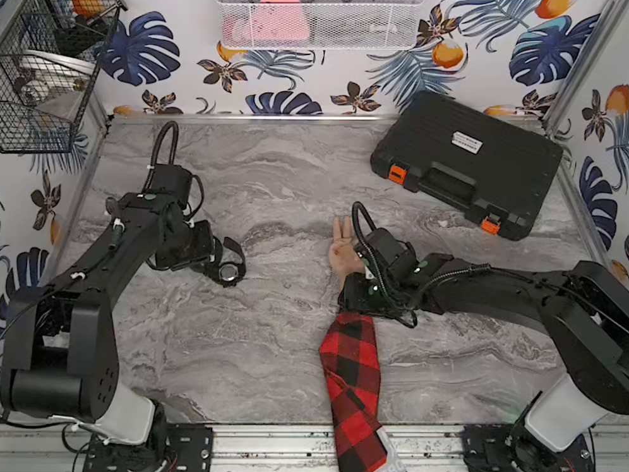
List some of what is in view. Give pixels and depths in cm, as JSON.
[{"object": "black plastic tool case", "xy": [491, 167], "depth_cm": 108.8}, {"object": "black wire basket", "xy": [24, 84], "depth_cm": 85.3}, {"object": "pink triangle item", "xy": [281, 9], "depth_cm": 93.8}]
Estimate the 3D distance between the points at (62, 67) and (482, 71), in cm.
93.1
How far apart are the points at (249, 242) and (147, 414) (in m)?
0.417
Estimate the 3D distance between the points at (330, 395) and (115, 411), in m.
0.376
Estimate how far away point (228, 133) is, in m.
1.221
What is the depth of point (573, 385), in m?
0.499
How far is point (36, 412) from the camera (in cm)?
45.6
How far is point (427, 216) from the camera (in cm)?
105.1
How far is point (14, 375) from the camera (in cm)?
45.4
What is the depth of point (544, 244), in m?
1.010
